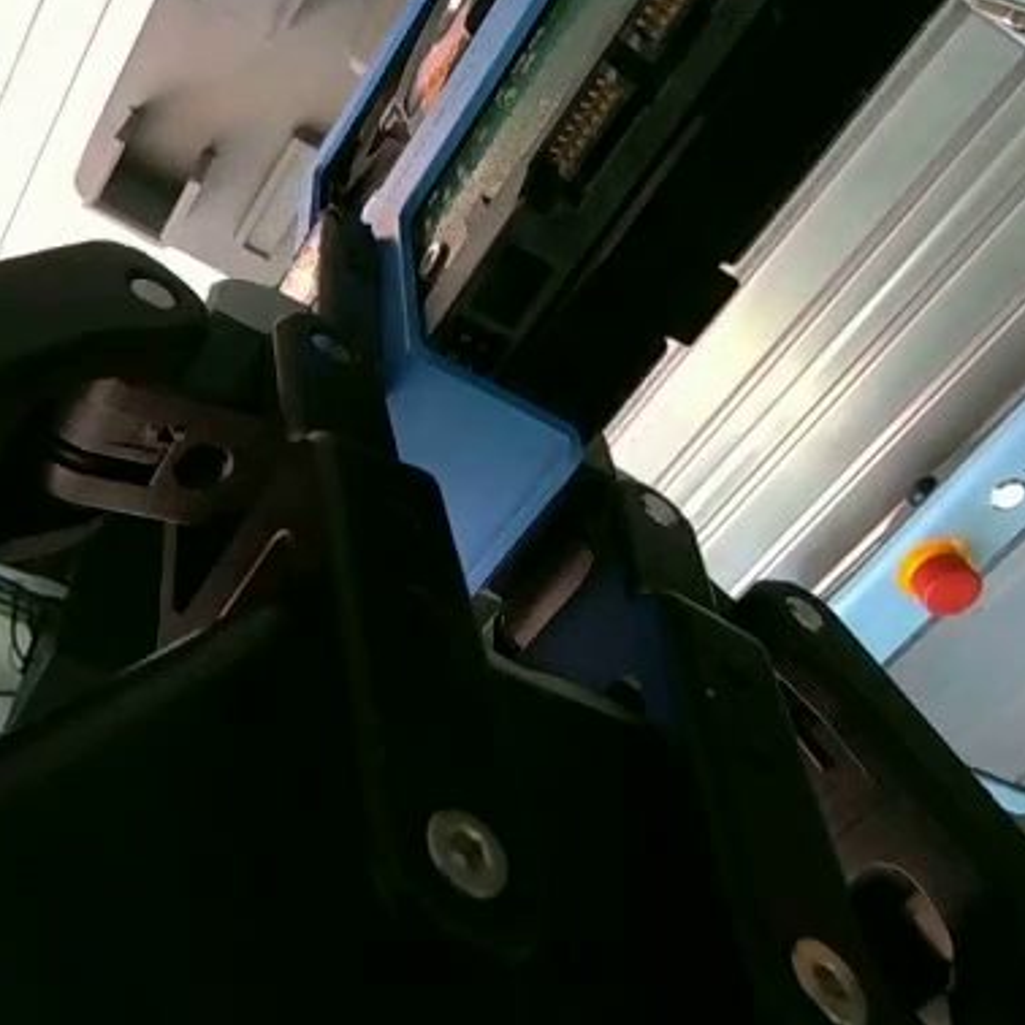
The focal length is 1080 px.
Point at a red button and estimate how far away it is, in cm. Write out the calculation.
Location: (945, 584)
Edge pixels: (921, 603), (973, 564)
Apparent size = √((973 − 921)² + (603 − 564)²) = 65 px
Real size ≈ 3.0 cm
Distance = focal length × real size ÷ apparent size = 1080 × 3.0 ÷ 65 = 49.8 cm
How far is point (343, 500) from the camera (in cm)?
9.0
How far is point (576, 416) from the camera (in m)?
0.132
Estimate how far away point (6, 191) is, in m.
0.468
